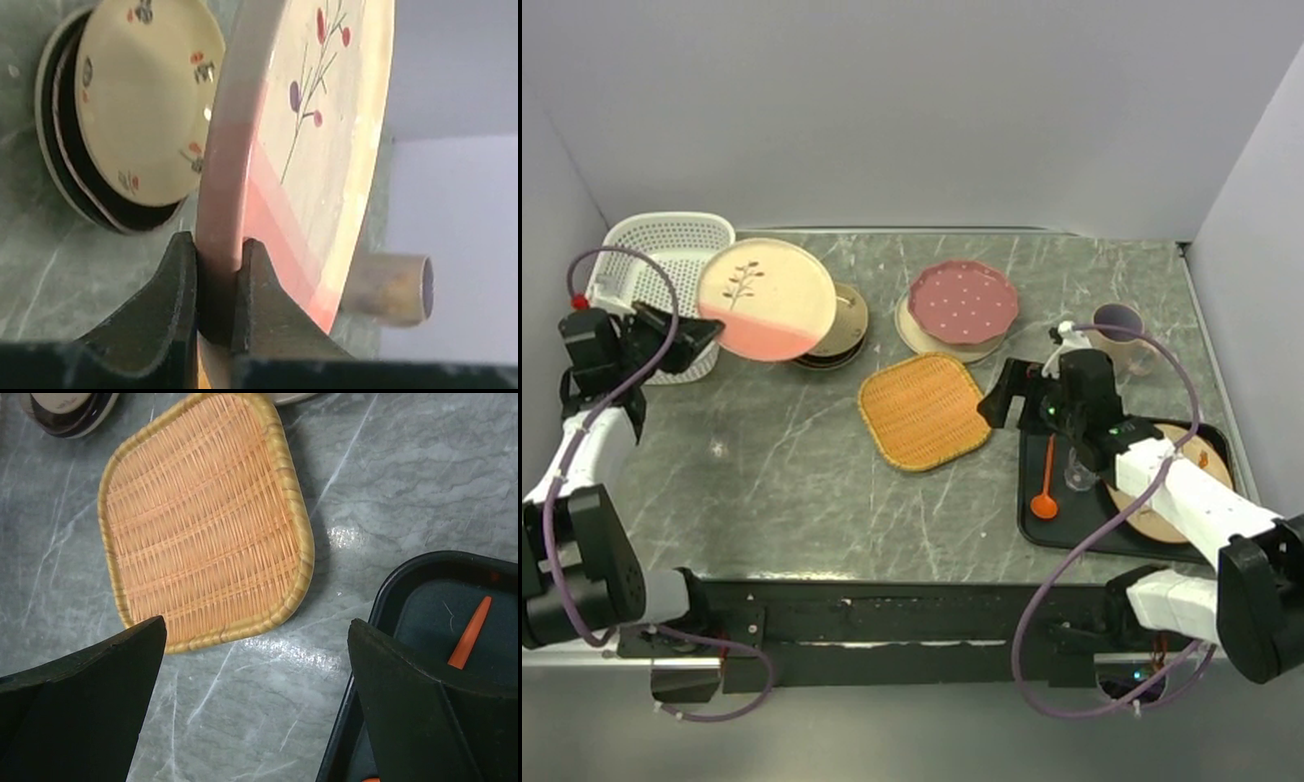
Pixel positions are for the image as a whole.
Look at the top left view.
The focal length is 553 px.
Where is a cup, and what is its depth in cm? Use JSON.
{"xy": [387, 289], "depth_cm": 71.5}
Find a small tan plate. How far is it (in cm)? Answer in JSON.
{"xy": [145, 95], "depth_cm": 37.7}
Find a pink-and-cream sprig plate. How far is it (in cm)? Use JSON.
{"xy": [298, 103], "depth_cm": 17.4}
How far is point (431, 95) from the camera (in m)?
0.89
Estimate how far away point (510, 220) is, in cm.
92.9
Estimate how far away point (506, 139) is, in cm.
97.2
